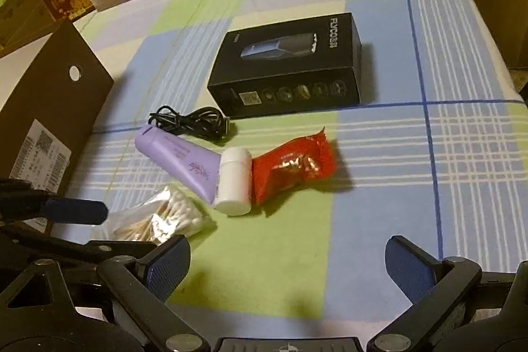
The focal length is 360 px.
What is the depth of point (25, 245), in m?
0.138
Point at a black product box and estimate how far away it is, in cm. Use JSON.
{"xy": [300, 65], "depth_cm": 28.3}
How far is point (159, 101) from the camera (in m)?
0.379
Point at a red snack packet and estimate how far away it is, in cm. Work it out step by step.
Location: (303, 159)
Edges: (252, 181), (331, 150)
Size in pixels = sqrt((331 - 252)^2 + (181 - 150)^2) = 85 px
True size: about 6.2 cm
Distance = focal length * true size / size in pixels = 360 * 6.2 / 85 = 26.3 cm
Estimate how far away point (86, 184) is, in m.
0.339
